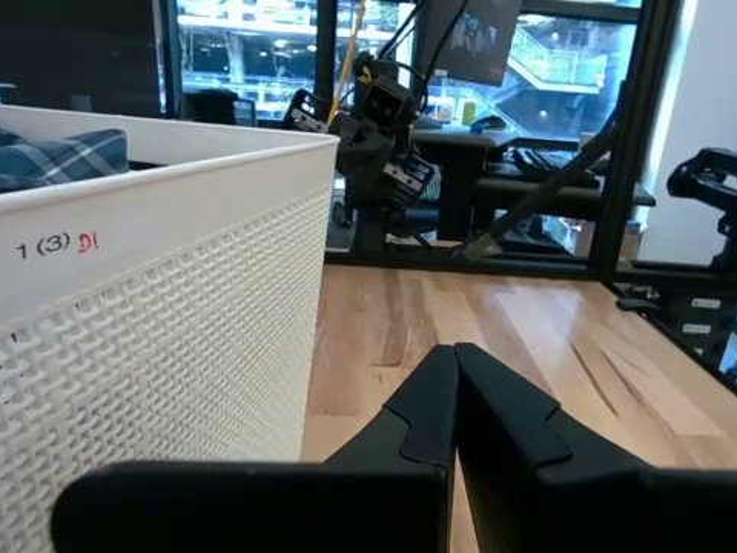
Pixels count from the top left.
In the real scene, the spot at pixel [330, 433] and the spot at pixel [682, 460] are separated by thirty centimetres, point to point.
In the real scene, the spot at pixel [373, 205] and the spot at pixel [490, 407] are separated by seventy centimetres, point to point.
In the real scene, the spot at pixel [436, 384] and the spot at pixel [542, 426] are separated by two centimetres, point to point.
